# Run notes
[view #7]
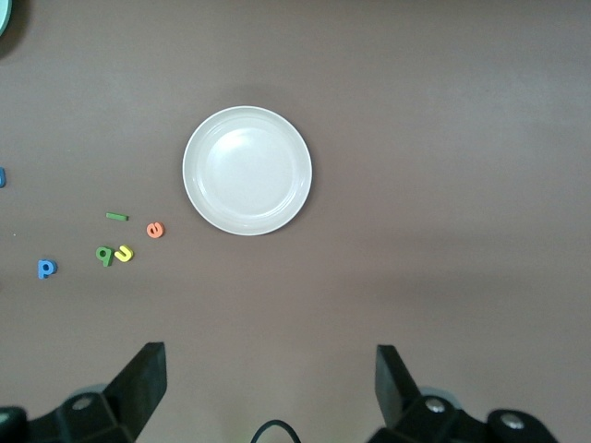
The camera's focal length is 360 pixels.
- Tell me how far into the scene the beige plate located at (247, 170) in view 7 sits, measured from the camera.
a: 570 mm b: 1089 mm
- a
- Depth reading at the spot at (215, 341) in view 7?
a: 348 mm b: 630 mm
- b
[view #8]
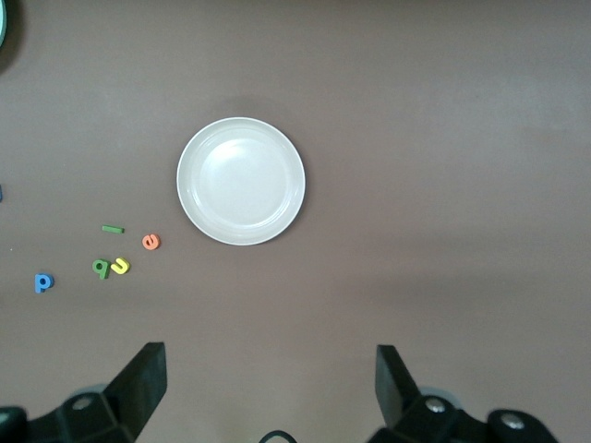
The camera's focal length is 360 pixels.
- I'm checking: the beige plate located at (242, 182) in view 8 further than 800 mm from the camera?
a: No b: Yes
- a
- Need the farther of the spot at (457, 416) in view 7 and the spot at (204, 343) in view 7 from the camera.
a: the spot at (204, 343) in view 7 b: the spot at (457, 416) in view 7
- a
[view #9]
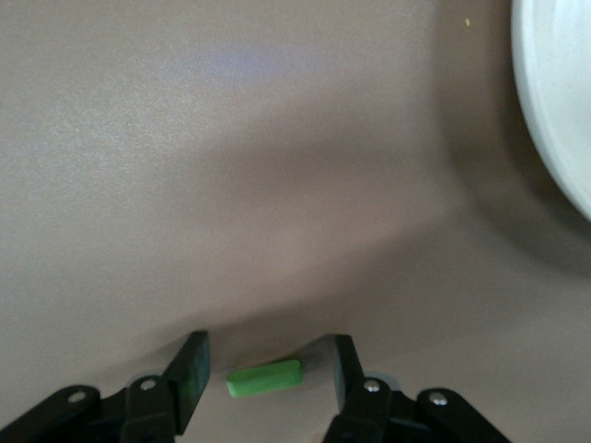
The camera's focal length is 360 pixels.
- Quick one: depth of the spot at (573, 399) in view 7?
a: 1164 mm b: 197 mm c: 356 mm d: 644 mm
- d
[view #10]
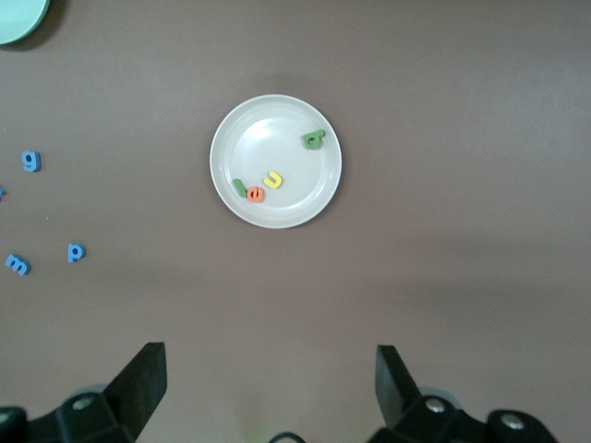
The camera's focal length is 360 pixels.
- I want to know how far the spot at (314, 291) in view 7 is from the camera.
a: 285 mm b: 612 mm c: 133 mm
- b
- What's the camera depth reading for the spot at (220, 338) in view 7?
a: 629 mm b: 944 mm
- a
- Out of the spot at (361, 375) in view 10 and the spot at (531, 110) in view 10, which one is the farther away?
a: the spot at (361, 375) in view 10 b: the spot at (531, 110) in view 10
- a
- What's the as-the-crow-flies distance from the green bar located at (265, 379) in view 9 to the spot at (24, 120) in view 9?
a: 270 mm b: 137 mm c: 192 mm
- b
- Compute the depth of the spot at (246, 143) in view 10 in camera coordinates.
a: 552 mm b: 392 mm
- a
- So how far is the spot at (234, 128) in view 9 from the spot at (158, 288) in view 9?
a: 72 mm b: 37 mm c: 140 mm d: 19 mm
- a
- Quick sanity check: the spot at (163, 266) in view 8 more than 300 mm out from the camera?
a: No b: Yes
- b
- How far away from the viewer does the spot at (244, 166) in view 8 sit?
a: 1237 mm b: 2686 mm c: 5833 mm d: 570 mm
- d
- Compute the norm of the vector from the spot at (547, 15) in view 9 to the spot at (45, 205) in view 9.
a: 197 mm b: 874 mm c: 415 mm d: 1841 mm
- a
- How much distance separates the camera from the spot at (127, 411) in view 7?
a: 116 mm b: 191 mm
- a
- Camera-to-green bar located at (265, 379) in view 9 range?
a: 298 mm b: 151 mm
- b
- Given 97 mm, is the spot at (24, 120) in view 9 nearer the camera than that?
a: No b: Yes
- a
